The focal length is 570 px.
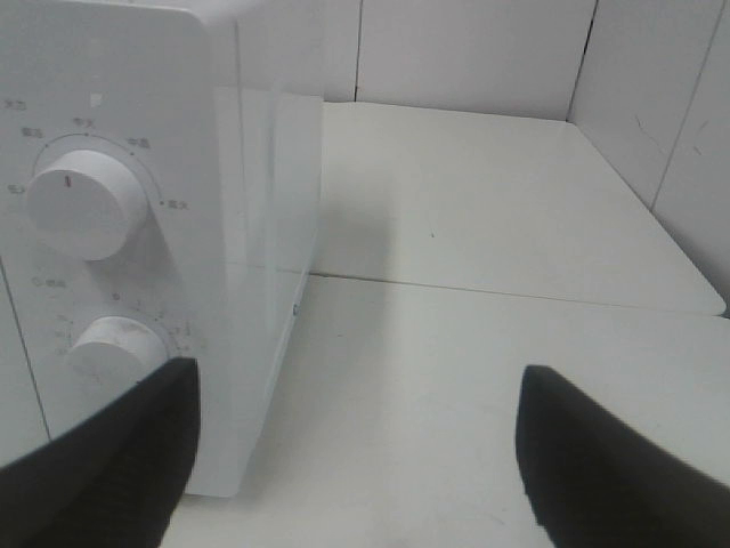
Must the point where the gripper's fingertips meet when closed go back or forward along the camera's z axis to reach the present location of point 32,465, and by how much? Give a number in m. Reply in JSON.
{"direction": "back", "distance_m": 0.046}

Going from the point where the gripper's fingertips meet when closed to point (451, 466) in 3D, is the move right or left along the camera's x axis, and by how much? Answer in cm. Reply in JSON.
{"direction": "right", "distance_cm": 5.1}

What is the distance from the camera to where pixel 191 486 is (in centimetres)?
29.1

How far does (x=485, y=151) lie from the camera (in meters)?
0.839

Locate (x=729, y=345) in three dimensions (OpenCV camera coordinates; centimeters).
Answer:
(30.1, 7.6, 47.6)

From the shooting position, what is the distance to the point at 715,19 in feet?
1.994

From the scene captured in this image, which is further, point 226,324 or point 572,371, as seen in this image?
point 572,371

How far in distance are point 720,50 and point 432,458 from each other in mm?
525

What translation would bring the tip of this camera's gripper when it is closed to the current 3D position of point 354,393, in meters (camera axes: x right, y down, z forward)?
(-0.008, 0.065, 0.269)

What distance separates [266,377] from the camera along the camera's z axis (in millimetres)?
342

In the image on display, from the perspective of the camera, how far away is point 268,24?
10.17 inches

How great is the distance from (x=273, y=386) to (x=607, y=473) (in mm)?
303

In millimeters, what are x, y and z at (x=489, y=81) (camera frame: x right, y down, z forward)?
(210, -290, 968)

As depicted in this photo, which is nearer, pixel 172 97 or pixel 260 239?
pixel 172 97

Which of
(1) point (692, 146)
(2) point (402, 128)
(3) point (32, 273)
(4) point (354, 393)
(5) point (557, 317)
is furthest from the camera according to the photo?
(2) point (402, 128)

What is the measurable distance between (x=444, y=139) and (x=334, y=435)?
605 millimetres

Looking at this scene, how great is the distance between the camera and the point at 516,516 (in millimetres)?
317

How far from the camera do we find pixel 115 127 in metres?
0.203

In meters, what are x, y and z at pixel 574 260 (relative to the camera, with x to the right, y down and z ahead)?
(0.210, 0.008, 0.576)

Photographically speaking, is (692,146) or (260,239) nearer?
(260,239)

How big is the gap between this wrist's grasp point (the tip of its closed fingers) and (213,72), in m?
0.128

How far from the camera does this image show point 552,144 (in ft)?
2.924

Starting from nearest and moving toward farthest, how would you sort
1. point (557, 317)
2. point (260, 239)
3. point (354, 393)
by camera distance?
point (260, 239) → point (354, 393) → point (557, 317)

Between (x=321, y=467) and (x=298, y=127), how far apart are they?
20.9 cm

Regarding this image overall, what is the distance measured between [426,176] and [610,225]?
8.98 inches

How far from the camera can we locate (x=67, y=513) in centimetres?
6.5

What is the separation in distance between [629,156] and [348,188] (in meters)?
0.385
